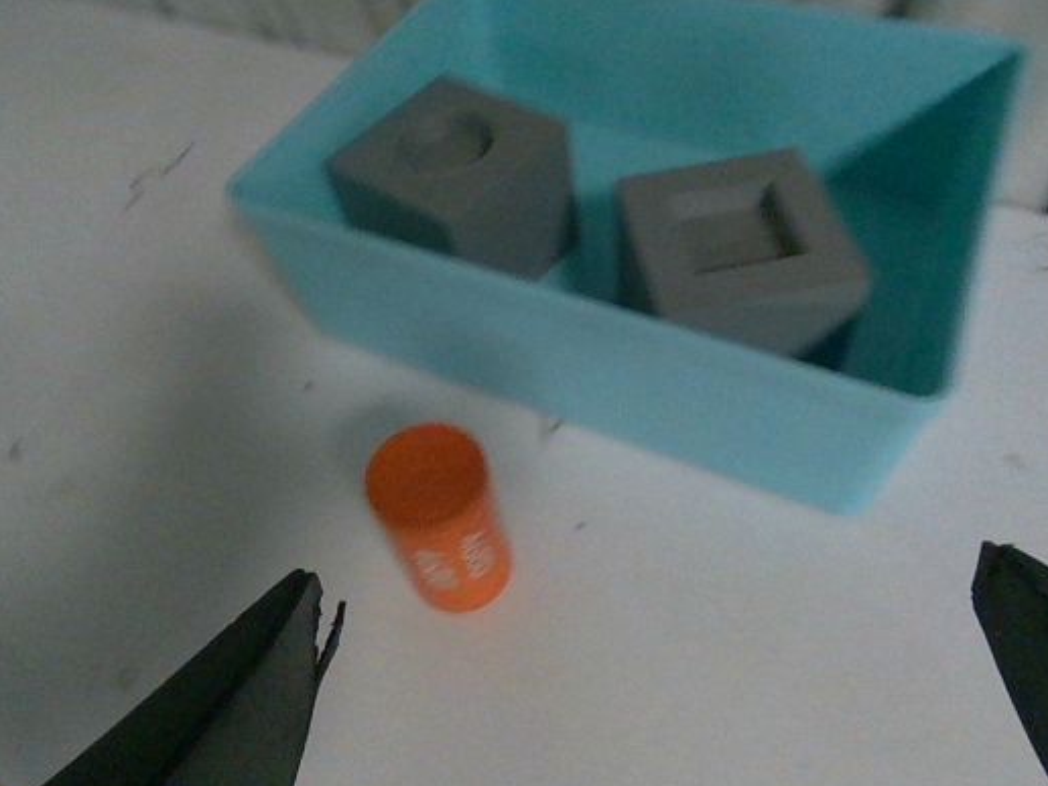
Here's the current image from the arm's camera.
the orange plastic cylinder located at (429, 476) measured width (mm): 40
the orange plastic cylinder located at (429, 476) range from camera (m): 0.297
